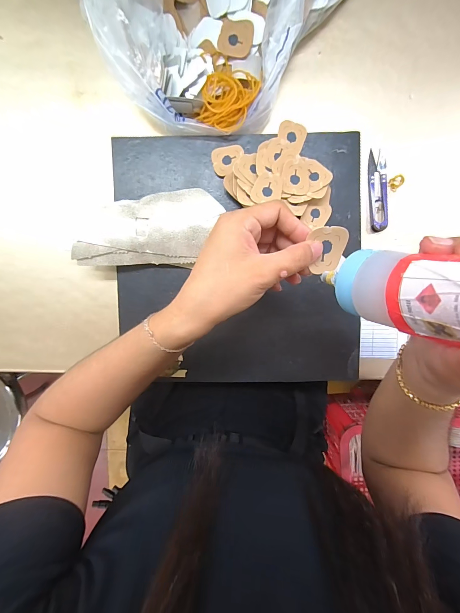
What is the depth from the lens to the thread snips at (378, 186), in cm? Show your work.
Edge pixels: (379, 150), (380, 232)
True span parallel to the image plane ≈ 10.2 cm
Apparent span = √((380 - 379)² + (232 - 150)²) = 82 px
Focal length ≈ 280 px
Distance from the camera = focal length × true span / apparent span = 280 × 10.2 / 82 = 34.8 cm
